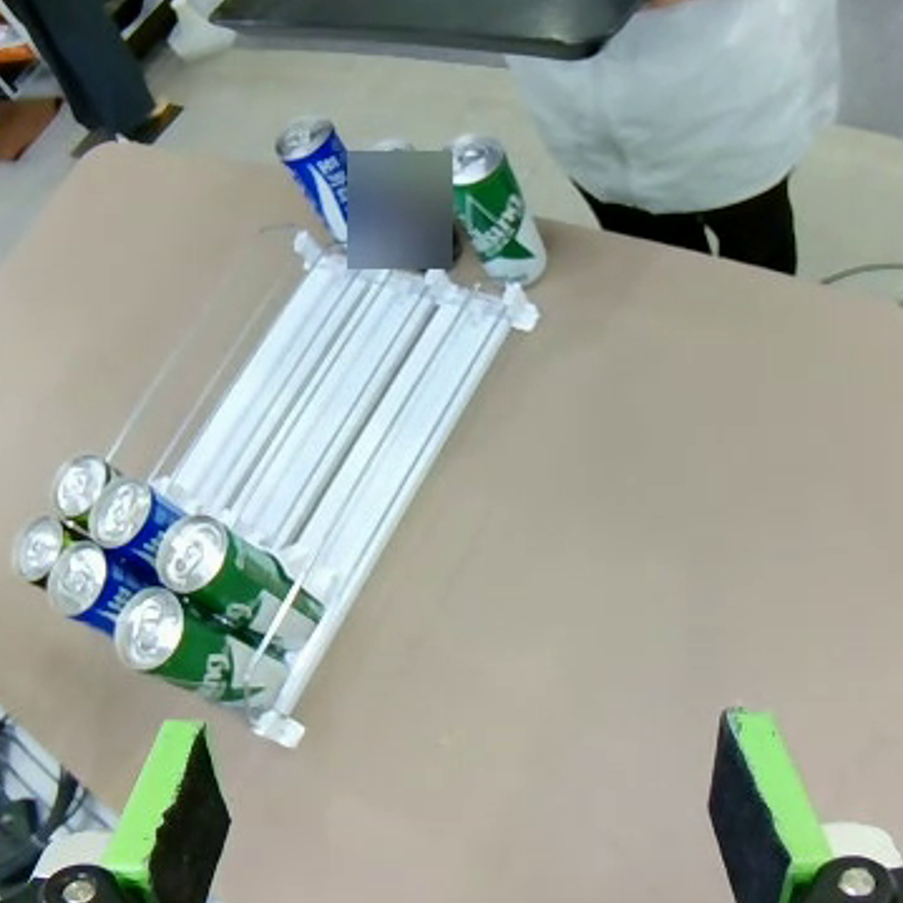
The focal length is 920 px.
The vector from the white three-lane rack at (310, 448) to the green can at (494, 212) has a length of 23.4 centimeters.
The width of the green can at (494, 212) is 5.0 centimeters.
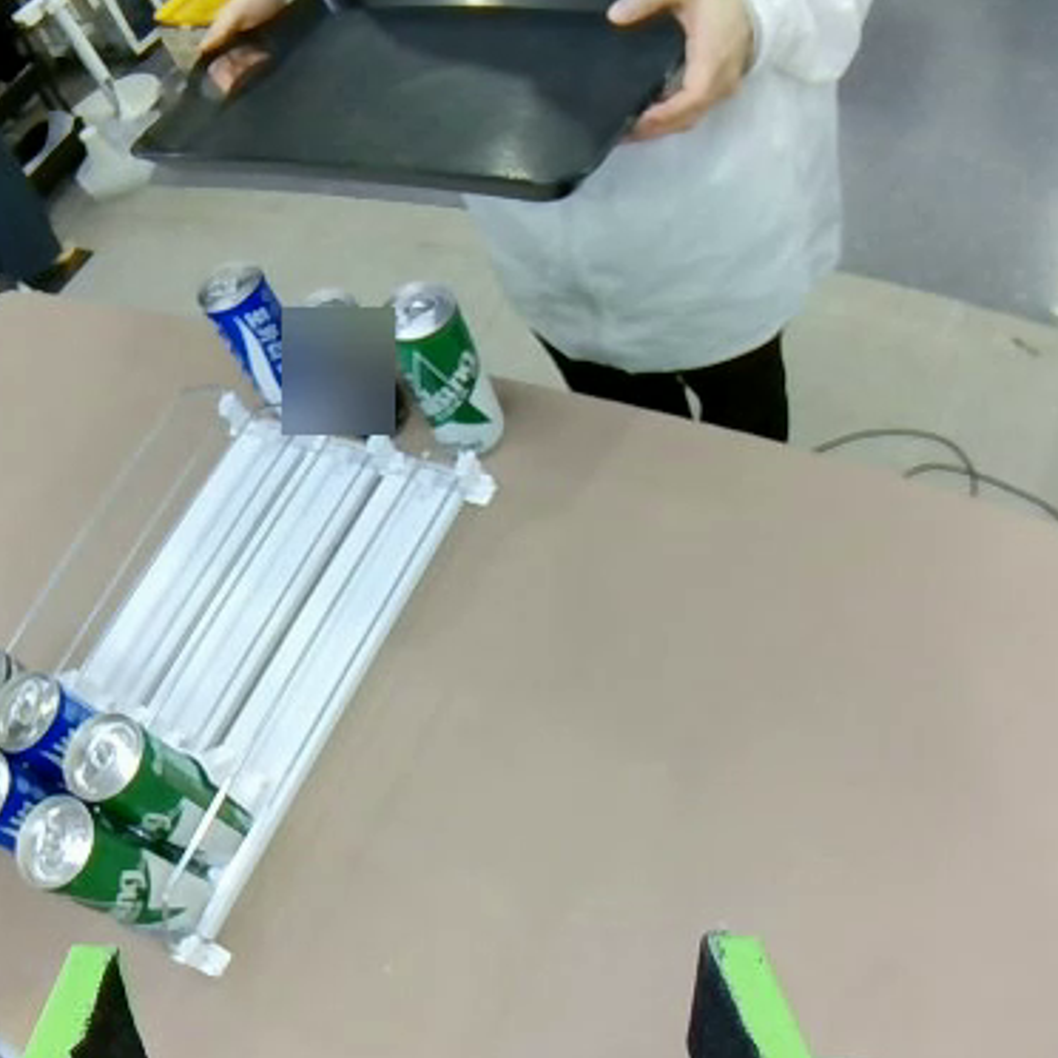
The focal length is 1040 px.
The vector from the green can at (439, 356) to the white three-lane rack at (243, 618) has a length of 23.0 centimeters.
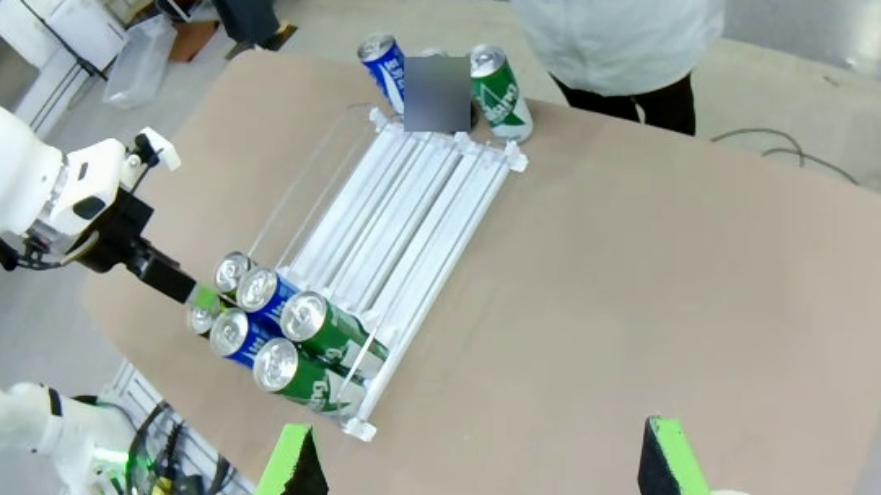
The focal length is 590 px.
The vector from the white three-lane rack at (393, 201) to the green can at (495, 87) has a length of 20.3 centimeters.
